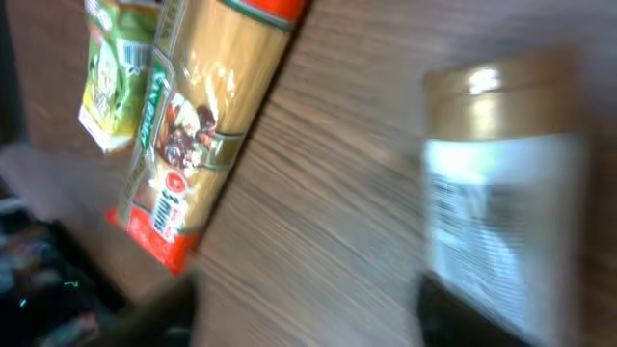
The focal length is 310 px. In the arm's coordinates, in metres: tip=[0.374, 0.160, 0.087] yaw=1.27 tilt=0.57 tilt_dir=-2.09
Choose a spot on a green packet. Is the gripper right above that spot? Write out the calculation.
Green packet: pixel (120, 19)
Where the gripper would land: (397, 192)
Gap right in the image ~ -0.187 m
Gap up in the image ~ 0.096 m
Image right, in the arm's axes = (cos(yaw), sin(yaw)) = (cos(1.27), sin(1.27)) = (0.296, 0.955)
Image up, in the arm's axes = (-sin(yaw), cos(yaw)) = (-0.955, 0.296)
Move = gap right * image right + gap up * image up = -0.187 * (0.296, 0.955) + 0.096 * (-0.955, 0.296) = (-0.147, -0.150) m
Target = tip + move = (0.374, 0.160) + (-0.147, -0.150) = (0.227, 0.010) m
Distance to move = sqrt((-0.147)**2 + (-0.150)**2) = 0.210 m
Lined up (within 0.02 m)? 0.210 >= 0.02, so no
